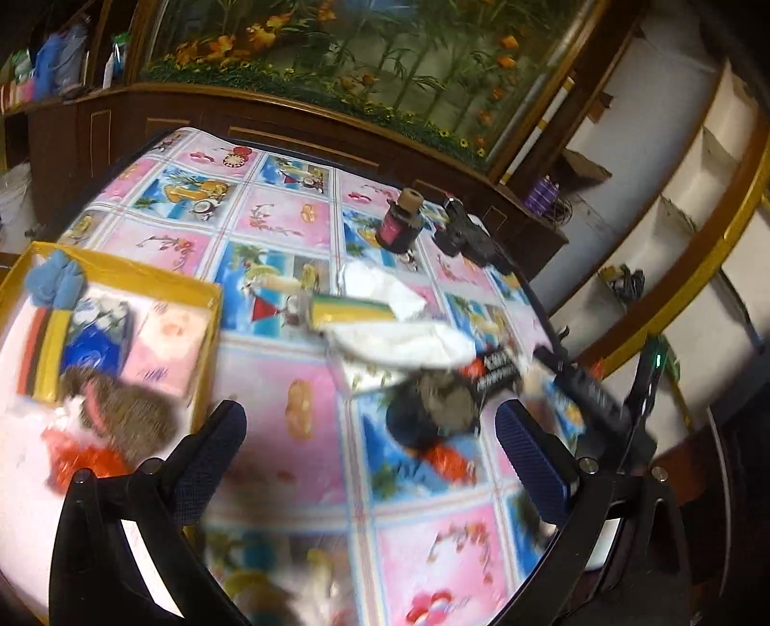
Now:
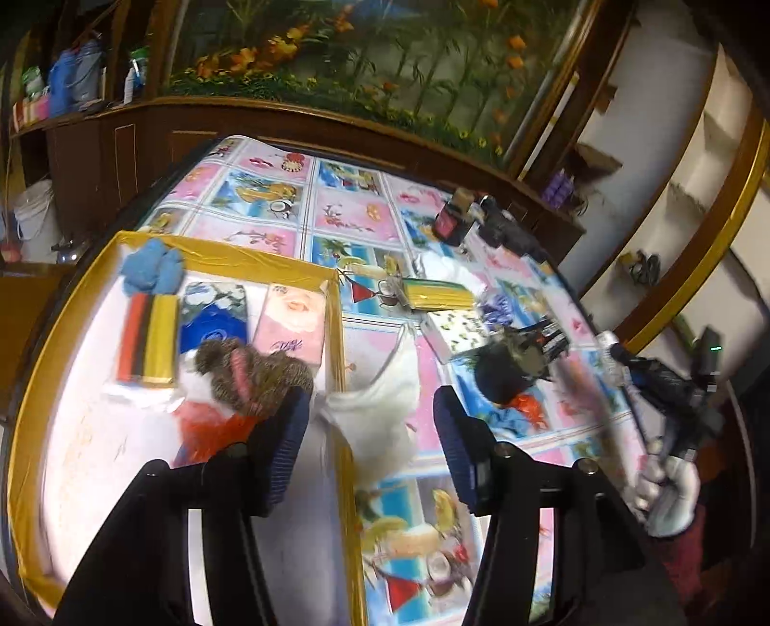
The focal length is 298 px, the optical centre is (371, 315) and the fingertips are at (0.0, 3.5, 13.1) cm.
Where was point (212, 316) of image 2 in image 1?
[90, 337]
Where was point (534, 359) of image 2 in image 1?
[459, 405]
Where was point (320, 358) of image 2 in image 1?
[188, 390]
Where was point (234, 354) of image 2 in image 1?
[88, 384]
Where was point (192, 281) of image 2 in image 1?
[87, 295]
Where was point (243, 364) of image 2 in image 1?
[96, 395]
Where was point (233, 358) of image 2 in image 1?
[87, 388]
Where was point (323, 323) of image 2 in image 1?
[197, 350]
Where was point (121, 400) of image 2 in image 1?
[20, 413]
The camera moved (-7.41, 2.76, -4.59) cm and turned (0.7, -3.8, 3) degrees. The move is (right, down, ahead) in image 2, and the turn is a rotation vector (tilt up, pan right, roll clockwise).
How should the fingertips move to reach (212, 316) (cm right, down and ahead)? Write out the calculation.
Same point in image 1: (90, 337)
Lens distortion: too large to triangulate
Depth: about 20.3 cm
Right of the camera: about -12.0 cm
Down from the camera: about 0.1 cm
From the fingertips = (right, down, depth) - fingertips = (-12.0, 0.1, 20.3) - (0.0, 3.5, 13.1) = (-12.0, -3.4, 7.2) cm
If I closed now, would that point be between the fingertips? no
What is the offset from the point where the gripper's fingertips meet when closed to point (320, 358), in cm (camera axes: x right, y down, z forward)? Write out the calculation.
Same point in image 1: (188, 390)
Lens distortion: too large to triangulate
Depth: about 22.2 cm
Right of the camera = (x - centre x) * depth / focal length = (320 - 371) * 22.2 / 298 = -3.8 cm
Down from the camera = (y - centre y) * depth / focal length = (358 - 315) * 22.2 / 298 = 3.2 cm
From the fingertips = (right, down, depth) - fingertips = (-3.8, 3.2, 22.2) - (0.0, 3.5, 13.1) = (-3.8, -0.3, 9.1) cm
If I closed now, would that point be between the fingertips? no
